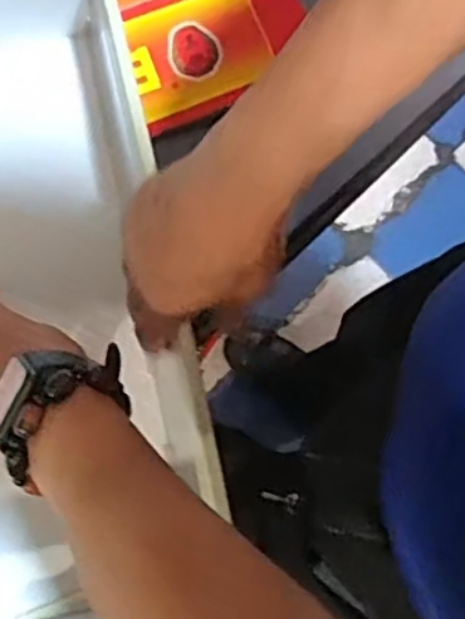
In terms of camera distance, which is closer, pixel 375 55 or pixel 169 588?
pixel 169 588

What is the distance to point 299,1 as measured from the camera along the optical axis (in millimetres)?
567

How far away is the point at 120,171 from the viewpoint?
1.698 feet

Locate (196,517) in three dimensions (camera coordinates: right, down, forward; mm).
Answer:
(-16, 83, 314)

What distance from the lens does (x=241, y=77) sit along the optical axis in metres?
0.551

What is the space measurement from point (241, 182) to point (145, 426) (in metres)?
0.222

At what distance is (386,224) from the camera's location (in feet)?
4.602

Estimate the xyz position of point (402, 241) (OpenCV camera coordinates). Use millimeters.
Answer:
(294, -128, 1403)

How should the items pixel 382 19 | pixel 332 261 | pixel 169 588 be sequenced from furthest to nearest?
pixel 332 261, pixel 382 19, pixel 169 588

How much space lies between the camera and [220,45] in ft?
1.837

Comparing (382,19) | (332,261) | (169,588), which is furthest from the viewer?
(332,261)

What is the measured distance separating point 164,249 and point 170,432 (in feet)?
0.579

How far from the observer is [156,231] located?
397 mm

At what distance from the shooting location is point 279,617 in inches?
10.67

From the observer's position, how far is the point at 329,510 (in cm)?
48.0

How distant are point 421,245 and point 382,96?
1.089m

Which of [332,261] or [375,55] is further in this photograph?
[332,261]

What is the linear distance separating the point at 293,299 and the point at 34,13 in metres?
0.910

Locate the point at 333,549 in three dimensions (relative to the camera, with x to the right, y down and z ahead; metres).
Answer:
(0.056, 0.141, 0.479)

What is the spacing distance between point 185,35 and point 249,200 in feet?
0.817

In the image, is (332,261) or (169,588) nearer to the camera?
(169,588)

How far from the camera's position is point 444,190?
1415 millimetres

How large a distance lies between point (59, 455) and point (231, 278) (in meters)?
0.128
